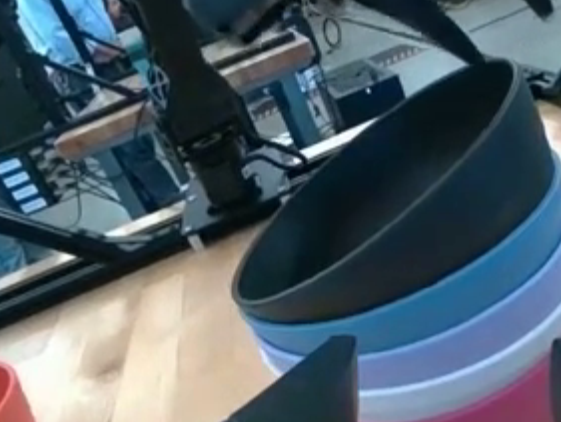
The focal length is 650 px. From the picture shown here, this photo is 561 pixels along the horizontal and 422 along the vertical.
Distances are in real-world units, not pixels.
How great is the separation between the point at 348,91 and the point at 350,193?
2065mm

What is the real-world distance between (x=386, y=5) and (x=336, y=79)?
95.48 inches

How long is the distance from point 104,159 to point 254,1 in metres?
1.733

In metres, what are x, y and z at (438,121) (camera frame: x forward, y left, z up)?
(0.311, -0.078, 0.044)

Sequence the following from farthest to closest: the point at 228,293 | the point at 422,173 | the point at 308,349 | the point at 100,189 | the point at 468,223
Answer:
the point at 100,189 → the point at 228,293 → the point at 422,173 → the point at 308,349 → the point at 468,223

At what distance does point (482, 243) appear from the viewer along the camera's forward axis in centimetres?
20.4

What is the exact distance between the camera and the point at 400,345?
211 millimetres

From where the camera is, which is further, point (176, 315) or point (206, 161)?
point (206, 161)

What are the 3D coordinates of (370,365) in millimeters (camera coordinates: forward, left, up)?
(216, -31, -53)

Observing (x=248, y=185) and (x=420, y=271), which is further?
(x=248, y=185)

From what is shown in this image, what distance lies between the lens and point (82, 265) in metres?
0.787

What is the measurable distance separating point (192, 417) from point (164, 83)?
335mm

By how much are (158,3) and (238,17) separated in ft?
1.167

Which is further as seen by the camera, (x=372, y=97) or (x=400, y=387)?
(x=372, y=97)

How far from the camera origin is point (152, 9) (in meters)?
0.599

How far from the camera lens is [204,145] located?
697 millimetres

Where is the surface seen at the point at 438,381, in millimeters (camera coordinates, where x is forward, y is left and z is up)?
(211, -54, -58)

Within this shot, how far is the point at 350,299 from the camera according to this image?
20.8 centimetres

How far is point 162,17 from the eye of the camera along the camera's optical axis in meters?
0.606

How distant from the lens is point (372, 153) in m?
0.334

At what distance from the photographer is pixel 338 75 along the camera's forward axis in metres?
2.730

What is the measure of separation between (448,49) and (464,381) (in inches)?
5.60

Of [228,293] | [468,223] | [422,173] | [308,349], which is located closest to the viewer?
[468,223]
